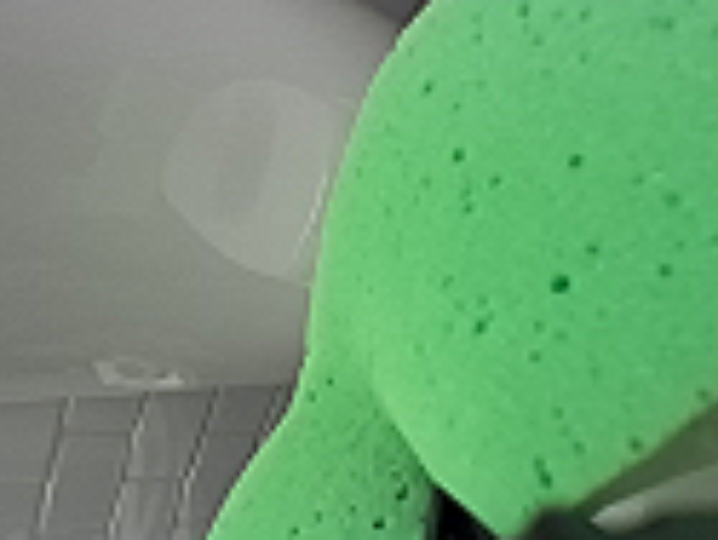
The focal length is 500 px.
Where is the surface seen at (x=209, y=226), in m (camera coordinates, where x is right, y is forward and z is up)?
(-0.094, 0.327, 0.027)

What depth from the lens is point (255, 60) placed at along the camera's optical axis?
318 mm

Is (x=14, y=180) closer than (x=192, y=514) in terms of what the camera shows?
Yes

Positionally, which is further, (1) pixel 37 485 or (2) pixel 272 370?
(1) pixel 37 485

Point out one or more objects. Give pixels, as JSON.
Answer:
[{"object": "sponge", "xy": [571, 261]}]

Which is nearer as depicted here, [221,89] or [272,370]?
[221,89]

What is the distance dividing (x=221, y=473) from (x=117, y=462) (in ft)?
0.44

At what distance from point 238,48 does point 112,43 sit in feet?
0.23

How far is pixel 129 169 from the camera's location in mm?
294

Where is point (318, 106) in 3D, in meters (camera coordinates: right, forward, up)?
(-0.026, 0.340, 0.110)

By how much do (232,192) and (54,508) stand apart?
21.55 inches

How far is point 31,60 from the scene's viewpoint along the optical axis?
25.8 cm

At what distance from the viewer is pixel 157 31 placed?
0.29 metres

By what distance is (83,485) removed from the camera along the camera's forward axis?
2.094 ft

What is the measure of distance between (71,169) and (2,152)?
3.0 cm

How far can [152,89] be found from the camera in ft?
0.95

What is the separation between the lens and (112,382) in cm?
36.3

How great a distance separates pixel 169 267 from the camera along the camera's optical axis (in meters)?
0.33
